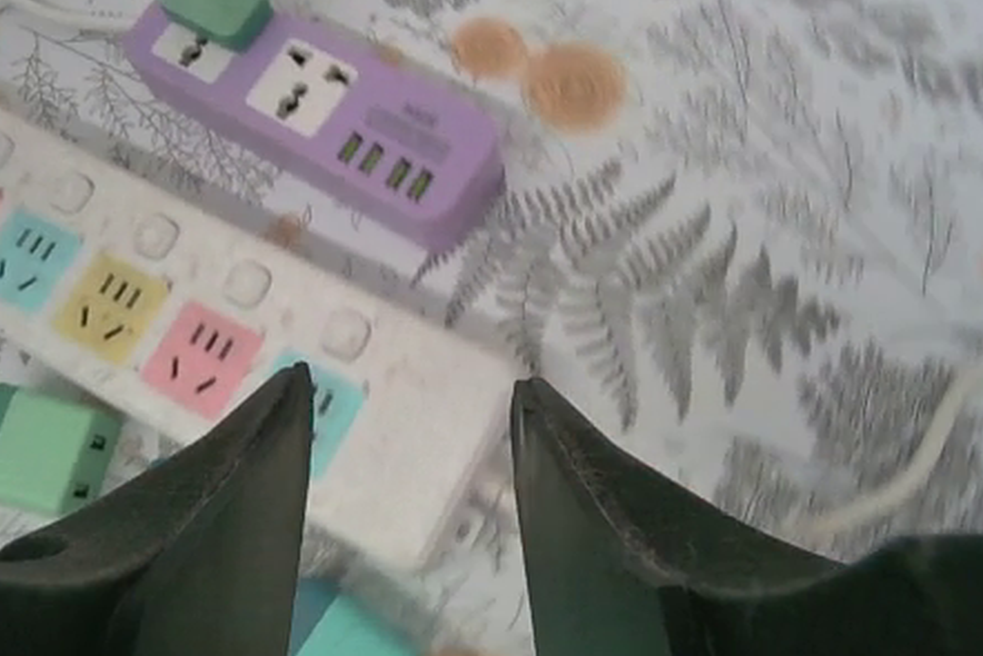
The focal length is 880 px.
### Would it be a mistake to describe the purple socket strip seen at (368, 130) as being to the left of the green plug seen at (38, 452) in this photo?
yes

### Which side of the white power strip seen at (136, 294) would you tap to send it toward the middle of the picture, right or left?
left

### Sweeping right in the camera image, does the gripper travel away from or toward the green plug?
away from

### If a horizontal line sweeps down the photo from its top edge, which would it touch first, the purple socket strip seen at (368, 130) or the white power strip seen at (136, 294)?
the purple socket strip

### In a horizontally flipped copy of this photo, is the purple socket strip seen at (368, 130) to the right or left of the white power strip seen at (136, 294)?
left

